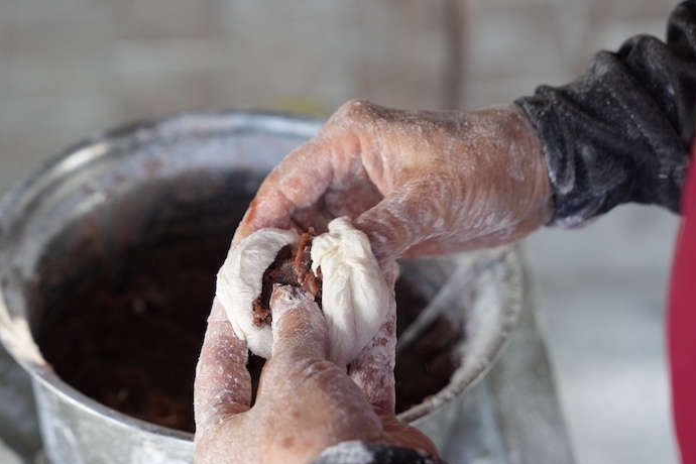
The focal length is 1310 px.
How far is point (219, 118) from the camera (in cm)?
66.8
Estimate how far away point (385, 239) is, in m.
0.54
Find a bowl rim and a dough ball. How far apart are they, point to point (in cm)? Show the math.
Bowl rim: pixel (133, 138), depth ~ 66.3 cm
Dough ball: pixel (339, 287), depth ~ 51.5 cm
Difference in the image plane ~ 13.0 cm
Depth difference = 66.3 - 51.5 = 14.8 cm
Total distance = sqrt(difference in the image plane**2 + depth difference**2) = sqrt(13.0**2 + 14.8**2) = 19.7 cm
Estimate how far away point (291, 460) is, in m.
0.47
